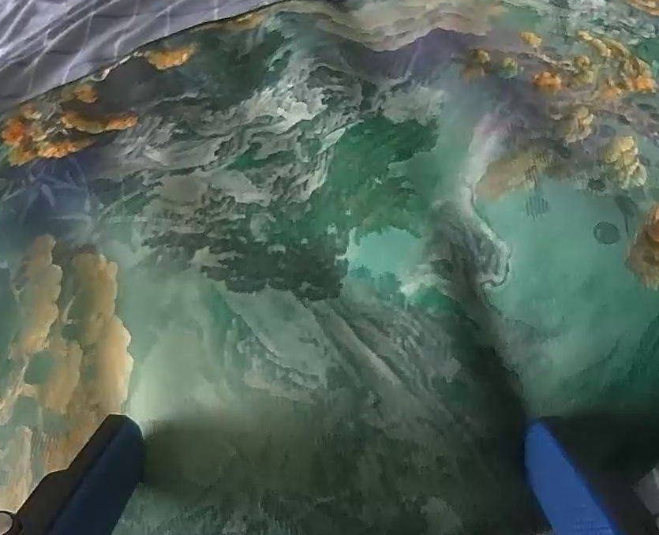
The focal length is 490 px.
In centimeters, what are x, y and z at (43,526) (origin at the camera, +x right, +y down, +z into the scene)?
(-4.8, 4.3, 6.3)

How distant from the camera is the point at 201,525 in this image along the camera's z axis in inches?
3.92

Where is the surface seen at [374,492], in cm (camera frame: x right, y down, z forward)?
(1.0, 5.0, 10.1)

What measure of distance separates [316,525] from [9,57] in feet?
2.019

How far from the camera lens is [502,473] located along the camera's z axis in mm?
102

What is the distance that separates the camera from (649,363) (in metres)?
0.109

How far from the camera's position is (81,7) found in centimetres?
52.6

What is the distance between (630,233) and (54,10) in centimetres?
78.3

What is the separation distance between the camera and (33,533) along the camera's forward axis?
0.061 metres

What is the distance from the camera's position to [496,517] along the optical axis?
9.9cm

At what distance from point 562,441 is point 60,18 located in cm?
69.8

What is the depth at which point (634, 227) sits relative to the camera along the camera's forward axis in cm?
12.6

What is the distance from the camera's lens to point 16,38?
1.733 feet

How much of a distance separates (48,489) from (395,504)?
0.074 metres

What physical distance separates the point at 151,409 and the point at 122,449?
21mm

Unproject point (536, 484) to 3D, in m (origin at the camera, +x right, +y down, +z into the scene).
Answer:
(0.047, 0.049, 0.096)

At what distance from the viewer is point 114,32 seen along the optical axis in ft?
1.360
